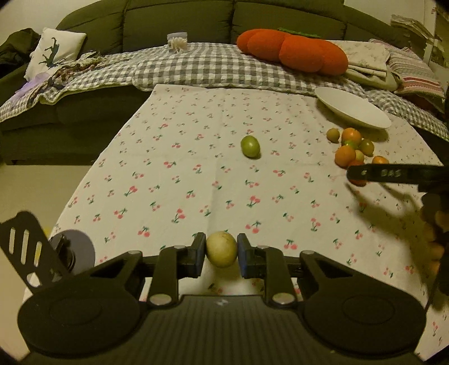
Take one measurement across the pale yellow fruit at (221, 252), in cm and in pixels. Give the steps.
Real span ≈ 2.7 cm
Opposite edges: (221, 230), (221, 268)
Span in pixels = 268 − 230 = 38 px
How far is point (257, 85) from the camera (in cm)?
49.7
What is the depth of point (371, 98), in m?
0.488
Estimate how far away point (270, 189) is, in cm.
26.2
